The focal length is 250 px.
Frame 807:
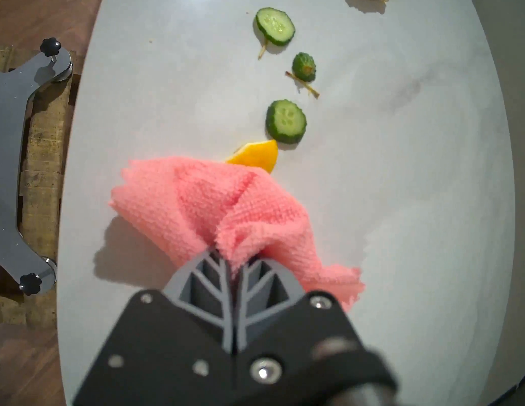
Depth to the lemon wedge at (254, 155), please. 14cm.
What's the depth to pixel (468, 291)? 32cm.
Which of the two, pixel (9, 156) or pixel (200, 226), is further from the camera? Pixel (9, 156).
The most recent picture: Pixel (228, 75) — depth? 13cm.
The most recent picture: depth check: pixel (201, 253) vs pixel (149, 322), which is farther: Pixel (201, 253).
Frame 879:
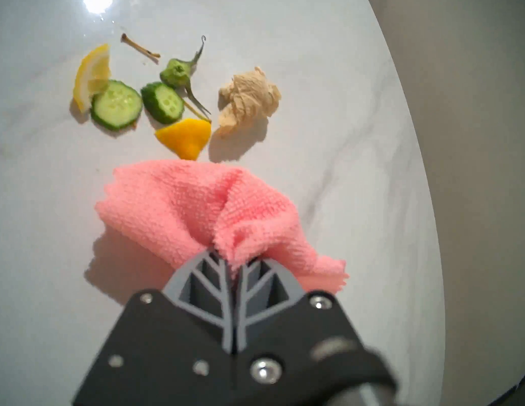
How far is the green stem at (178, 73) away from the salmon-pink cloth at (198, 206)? 10cm.
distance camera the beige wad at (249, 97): 17cm.
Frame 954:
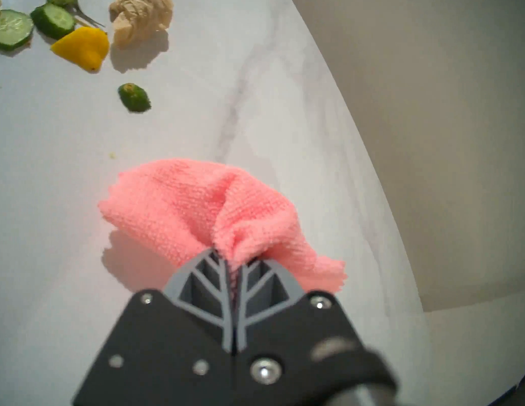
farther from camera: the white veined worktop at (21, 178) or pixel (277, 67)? Pixel (277, 67).
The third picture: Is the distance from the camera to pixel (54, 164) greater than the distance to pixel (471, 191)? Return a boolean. False
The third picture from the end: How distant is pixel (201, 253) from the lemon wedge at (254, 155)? 6cm.
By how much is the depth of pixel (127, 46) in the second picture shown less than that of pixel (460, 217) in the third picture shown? 71cm.
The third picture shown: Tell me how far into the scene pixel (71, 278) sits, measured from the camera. 10cm.
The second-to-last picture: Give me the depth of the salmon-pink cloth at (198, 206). 11cm.
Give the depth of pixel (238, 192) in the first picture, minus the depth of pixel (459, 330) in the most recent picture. -80cm.
